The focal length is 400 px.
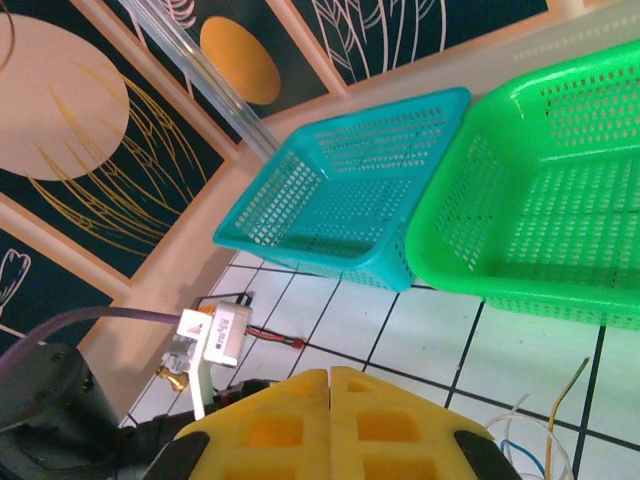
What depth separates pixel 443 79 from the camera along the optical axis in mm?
560

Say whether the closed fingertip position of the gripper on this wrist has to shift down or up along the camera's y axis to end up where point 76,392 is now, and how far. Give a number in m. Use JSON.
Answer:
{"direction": "down", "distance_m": 0.044}

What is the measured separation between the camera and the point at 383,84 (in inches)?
24.38

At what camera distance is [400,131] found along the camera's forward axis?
547 millimetres

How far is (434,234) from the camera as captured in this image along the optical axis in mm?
364

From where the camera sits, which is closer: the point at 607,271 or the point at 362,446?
the point at 362,446

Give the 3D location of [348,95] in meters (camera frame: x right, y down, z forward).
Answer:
(0.049, -0.254, 0.673)

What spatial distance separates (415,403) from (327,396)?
0.016m

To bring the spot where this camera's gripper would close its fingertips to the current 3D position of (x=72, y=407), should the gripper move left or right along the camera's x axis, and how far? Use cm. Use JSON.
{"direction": "left", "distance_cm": 13.0}

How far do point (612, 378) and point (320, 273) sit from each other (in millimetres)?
338

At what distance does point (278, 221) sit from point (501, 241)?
0.373 metres

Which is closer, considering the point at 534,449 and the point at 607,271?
the point at 534,449

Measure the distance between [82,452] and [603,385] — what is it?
342mm

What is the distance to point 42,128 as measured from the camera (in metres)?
0.625

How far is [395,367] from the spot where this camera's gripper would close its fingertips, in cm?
32.5

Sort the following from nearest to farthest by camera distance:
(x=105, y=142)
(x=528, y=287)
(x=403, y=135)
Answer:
(x=528, y=287) → (x=403, y=135) → (x=105, y=142)

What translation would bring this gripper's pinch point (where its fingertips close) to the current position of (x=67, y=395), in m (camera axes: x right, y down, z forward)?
(-0.132, 0.043, 0.108)

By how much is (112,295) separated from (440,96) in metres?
0.621

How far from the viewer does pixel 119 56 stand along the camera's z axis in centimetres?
69.6

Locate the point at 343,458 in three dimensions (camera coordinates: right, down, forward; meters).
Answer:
(0.003, 0.031, 0.057)

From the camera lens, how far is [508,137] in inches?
16.74

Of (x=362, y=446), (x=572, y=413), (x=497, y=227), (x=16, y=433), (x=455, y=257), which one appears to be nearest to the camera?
(x=362, y=446)

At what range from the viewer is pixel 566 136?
0.410 metres

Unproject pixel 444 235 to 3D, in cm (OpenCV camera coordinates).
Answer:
(11.8, -0.8, 37.5)

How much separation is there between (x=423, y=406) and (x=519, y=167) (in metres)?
0.436

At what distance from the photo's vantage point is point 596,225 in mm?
357
